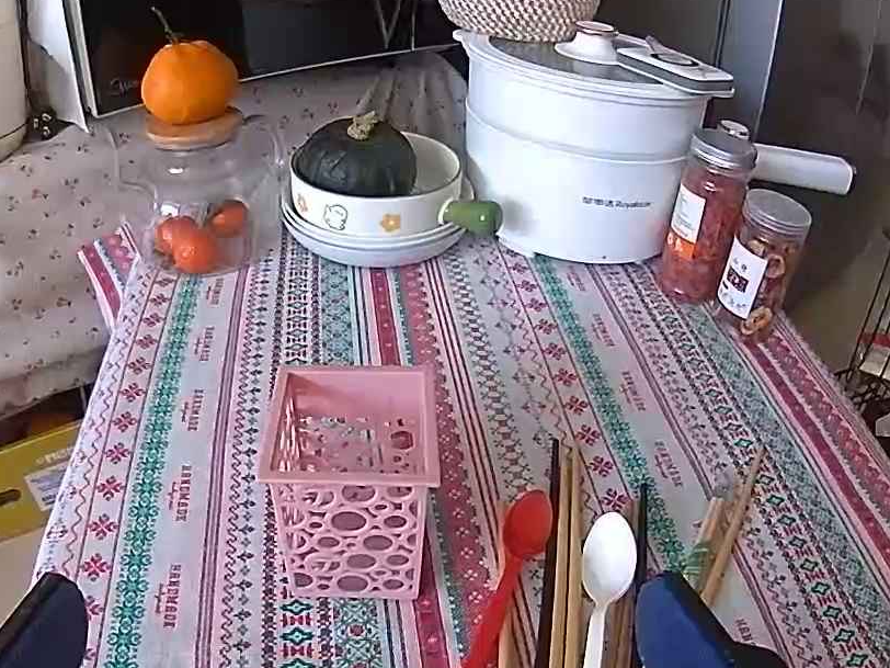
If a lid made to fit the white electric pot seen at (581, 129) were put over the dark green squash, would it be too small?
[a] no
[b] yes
a
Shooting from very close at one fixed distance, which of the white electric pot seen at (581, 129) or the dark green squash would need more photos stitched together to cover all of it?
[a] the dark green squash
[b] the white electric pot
b
